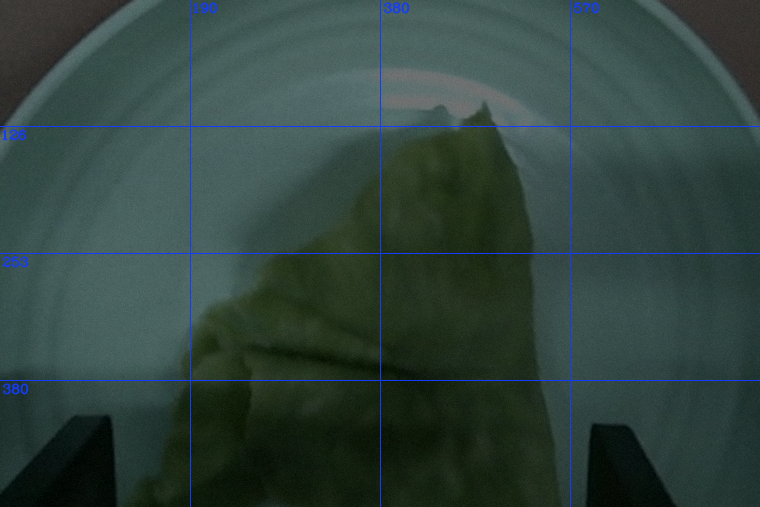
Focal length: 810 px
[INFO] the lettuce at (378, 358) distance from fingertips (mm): 22
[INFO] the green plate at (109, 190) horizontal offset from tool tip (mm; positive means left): +53
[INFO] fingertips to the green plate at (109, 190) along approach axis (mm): 14
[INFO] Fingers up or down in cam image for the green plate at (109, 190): up
